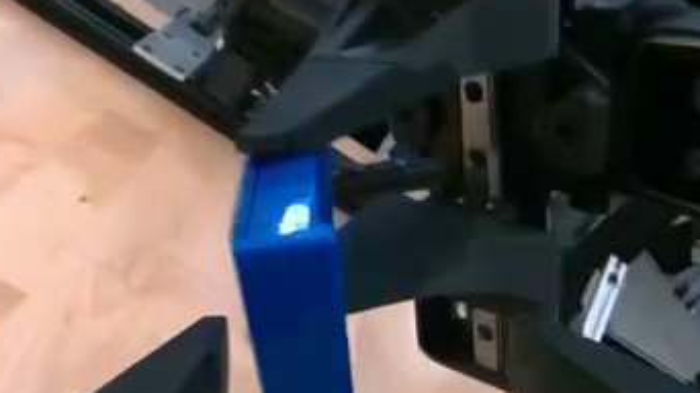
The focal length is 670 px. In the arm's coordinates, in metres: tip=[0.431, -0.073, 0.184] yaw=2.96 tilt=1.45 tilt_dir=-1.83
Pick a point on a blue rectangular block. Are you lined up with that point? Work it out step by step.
Blue rectangular block: at (283, 234)
Where the gripper would land, going straight down: (342, 362)
Error right in the picture ≈ -0.022 m
Error up in the picture ≈ 0.001 m
Picture right, in the arm's axes = (cos(yaw), sin(yaw)) = (cos(2.96), sin(2.96)) = (-0.984, 0.181)
Picture up, in the arm's axes = (-sin(yaw), cos(yaw)) = (-0.181, -0.984)
Move = error right × picture right + error up × picture up = -0.022 × (-0.984, 0.181) + 0.001 × (-0.181, -0.984) = (0.021, -0.005) m
New position = tip + move = (0.431, -0.073) + (0.021, -0.005) = (0.452, -0.078) m
Length of the move = √(0.021² + (-0.005)²) = 0.022 m
Lined up (within 0.02 m)? 0.022 ≥ 0.02, so no
